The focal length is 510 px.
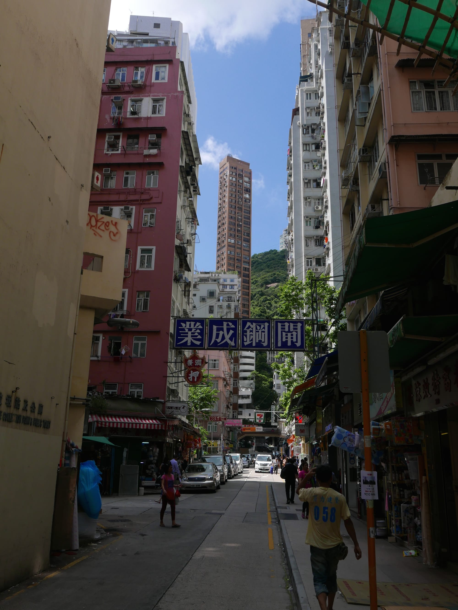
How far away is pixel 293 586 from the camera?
7.18 metres

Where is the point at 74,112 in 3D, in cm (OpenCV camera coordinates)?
(-292, -363, 966)

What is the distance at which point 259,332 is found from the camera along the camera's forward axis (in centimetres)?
2366

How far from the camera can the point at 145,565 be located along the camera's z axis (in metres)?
8.34

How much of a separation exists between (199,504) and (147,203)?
21.8m

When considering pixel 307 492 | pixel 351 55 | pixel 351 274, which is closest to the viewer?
pixel 307 492

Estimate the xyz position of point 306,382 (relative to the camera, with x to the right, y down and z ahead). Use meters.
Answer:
(2.38, 2.39, 15.69)

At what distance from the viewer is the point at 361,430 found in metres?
16.0

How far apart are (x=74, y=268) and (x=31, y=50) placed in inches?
144

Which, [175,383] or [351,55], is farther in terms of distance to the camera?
[175,383]

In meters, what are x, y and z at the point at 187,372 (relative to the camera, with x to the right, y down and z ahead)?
(-2.24, 3.67, 27.86)

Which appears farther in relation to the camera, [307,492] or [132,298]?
[132,298]

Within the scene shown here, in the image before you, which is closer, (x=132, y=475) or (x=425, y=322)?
(x=425, y=322)

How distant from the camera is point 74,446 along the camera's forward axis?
35.2 feet

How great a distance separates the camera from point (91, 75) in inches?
423

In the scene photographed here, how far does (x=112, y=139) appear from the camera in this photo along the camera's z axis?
3659 cm

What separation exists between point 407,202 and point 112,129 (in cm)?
2805

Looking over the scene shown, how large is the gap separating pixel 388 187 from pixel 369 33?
21.1ft

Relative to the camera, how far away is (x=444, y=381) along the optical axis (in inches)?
305

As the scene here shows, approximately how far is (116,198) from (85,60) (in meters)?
25.3

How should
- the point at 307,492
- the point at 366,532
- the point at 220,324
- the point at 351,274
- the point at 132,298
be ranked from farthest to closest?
the point at 132,298, the point at 220,324, the point at 366,532, the point at 351,274, the point at 307,492

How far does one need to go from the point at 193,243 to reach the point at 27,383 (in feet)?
124

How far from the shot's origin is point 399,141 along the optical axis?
14125mm
